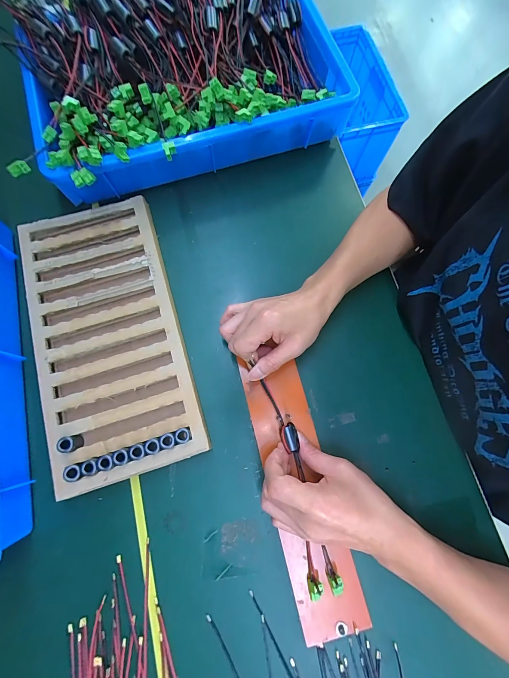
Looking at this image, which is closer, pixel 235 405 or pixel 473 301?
pixel 473 301

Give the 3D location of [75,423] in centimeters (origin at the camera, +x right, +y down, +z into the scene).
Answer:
(-20.5, 9.8, 33.6)

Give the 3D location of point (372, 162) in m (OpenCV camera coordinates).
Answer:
(0.369, -0.554, 0.914)

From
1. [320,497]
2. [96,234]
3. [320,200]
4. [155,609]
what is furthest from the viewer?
[320,200]

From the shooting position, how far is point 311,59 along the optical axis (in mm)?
420

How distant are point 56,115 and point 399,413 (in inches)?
22.09

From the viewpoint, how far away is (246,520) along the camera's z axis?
0.338 m

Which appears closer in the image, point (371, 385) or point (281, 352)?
point (281, 352)

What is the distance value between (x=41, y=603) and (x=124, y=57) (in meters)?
0.645

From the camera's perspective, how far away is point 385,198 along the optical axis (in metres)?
0.363

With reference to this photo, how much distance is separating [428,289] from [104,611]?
50.2 centimetres

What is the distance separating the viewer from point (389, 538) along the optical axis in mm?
269

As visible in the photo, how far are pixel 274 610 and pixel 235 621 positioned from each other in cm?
4.3

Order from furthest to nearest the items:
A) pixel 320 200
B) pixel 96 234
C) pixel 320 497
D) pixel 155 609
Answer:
pixel 320 200
pixel 96 234
pixel 155 609
pixel 320 497

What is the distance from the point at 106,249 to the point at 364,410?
15.66 inches

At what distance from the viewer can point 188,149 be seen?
37.3cm

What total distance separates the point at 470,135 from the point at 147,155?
0.344m

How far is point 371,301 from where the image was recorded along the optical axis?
391 millimetres

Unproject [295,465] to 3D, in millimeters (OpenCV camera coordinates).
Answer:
(47, 146, 335)

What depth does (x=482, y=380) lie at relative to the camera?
0.276 meters

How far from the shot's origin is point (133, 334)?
0.364m

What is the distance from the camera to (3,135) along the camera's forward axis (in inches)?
17.03
